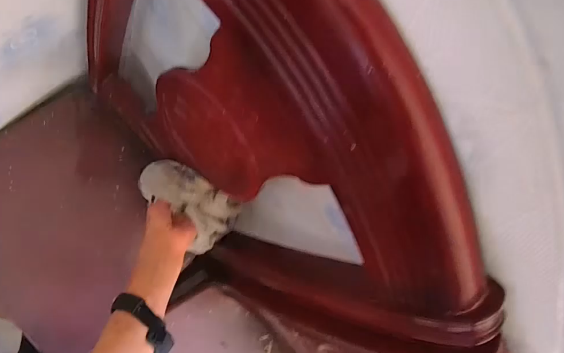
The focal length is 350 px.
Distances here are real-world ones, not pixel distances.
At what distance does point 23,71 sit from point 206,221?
1.117 feet

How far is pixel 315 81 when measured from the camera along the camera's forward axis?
0.694 ft

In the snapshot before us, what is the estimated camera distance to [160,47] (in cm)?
48.6

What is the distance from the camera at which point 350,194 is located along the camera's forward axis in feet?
0.82

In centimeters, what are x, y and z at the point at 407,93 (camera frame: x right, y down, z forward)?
(7.3, -4.7, 19.0)

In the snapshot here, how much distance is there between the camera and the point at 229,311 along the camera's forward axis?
2.209ft

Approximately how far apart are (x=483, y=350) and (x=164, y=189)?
16.79 inches

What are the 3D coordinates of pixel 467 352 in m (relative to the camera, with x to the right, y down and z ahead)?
(0.155, 0.135, 0.228)

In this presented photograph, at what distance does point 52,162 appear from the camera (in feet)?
1.69

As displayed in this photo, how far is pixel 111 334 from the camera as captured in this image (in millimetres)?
308

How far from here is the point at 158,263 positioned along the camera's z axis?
0.38m

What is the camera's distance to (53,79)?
48.6 centimetres

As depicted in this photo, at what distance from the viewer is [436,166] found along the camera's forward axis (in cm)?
20.5

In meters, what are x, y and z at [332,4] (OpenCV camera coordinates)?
(0.031, -0.092, 0.175)

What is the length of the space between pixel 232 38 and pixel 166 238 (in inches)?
10.34
